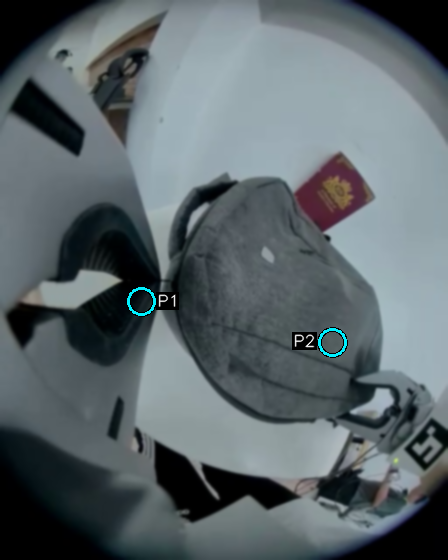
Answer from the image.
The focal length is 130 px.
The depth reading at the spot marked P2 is 11.4 cm.
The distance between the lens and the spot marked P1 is 7.7 cm.
